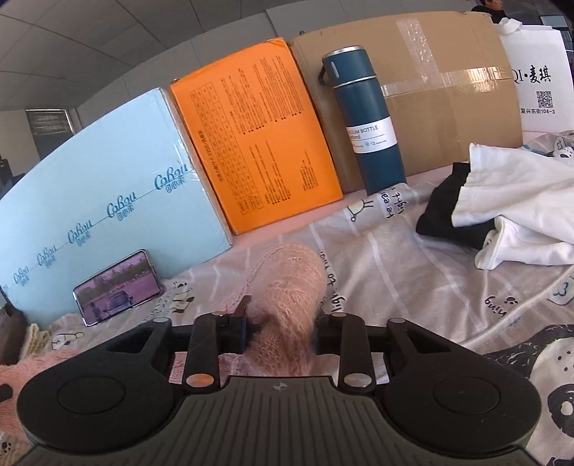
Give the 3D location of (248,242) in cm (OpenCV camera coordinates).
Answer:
(-4.6, 0.6, 42.2)

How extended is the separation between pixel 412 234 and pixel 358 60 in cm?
23.2

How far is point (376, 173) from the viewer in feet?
1.159

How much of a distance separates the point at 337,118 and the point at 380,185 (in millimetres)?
128

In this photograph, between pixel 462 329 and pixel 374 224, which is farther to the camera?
pixel 374 224

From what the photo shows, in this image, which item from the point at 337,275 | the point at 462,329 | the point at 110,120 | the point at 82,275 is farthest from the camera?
the point at 82,275

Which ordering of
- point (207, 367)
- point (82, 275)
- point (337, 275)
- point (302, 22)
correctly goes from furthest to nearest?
point (302, 22)
point (82, 275)
point (337, 275)
point (207, 367)

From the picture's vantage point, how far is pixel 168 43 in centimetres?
290.5

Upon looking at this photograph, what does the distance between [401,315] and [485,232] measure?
0.104 m

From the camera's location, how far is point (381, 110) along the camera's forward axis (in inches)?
12.17

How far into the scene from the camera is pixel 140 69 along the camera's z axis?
3.143 m

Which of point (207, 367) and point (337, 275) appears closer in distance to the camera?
point (207, 367)

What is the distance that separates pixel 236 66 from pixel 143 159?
0.665 ft

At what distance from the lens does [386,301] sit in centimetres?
19.1

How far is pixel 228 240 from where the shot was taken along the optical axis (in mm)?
427

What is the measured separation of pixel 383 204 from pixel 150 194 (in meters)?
0.326

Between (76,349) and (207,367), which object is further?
(76,349)

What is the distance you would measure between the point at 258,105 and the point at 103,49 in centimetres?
337.6

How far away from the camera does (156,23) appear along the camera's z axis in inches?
85.49

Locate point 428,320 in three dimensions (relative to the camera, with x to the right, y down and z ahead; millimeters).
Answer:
(103, 56, 157)

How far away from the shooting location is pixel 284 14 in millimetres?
2977

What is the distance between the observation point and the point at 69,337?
31.5cm

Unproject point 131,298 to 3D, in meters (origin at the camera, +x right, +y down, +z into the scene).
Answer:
(-0.226, 0.092, 0.364)
